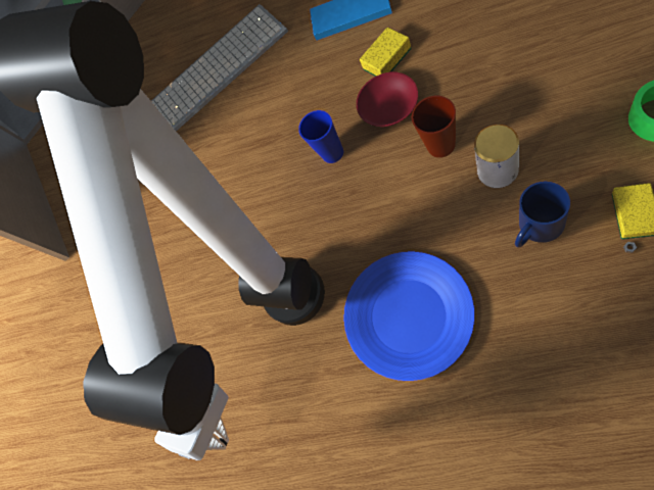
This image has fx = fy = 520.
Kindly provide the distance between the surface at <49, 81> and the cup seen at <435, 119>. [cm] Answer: 72.0
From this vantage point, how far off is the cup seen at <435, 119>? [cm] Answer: 100.9
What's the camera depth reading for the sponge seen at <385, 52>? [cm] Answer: 111.7
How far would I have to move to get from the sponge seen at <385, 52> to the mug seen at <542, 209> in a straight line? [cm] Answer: 47.7
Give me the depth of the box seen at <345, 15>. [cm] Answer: 121.1
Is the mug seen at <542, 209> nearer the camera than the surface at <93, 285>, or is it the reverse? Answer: surface at <93, 285>
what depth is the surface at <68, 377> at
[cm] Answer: 115.0
